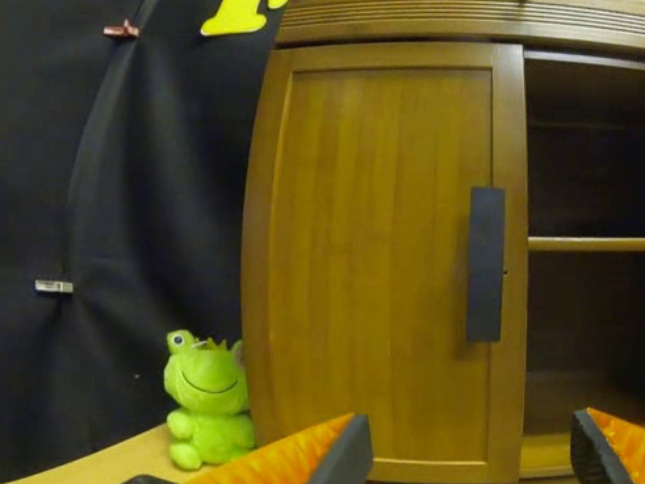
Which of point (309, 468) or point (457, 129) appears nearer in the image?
point (309, 468)

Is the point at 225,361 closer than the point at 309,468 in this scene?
No

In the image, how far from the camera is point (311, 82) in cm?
42.0

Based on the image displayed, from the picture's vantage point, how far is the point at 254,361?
42.7 cm

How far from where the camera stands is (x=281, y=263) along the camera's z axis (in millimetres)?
420

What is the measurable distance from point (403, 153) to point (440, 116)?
0.055 meters

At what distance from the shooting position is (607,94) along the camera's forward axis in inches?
16.47

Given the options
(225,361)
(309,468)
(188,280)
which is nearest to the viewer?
(309,468)

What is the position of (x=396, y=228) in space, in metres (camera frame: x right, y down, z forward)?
(0.069, -0.015, 0.389)

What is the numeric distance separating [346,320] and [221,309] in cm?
60.2

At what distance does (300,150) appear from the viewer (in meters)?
0.420

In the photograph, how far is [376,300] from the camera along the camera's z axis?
0.394 metres

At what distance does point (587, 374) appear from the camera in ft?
2.093

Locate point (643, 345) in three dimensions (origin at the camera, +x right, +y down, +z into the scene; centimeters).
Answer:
(53.9, 22.3, 55.7)

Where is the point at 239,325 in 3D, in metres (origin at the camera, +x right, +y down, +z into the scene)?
(-0.197, 0.210, 0.932)

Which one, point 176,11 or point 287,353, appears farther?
point 176,11

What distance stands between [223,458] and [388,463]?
0.909 feet

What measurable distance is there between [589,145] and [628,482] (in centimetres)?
72.4

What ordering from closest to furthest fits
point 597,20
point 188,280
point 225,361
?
point 597,20
point 225,361
point 188,280

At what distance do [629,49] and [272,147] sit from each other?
0.405 meters

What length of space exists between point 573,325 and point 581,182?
0.995 ft

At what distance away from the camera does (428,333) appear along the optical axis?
378mm

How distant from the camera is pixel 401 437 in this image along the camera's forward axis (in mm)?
390
